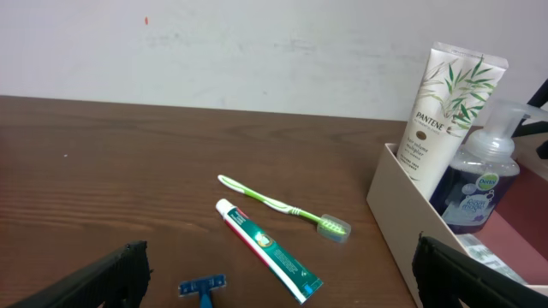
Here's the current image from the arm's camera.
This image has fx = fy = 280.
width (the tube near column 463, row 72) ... 57 millimeters
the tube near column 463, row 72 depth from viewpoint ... 247 millimeters
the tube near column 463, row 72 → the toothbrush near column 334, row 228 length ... 200 millimeters
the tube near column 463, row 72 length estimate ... 129 millimeters
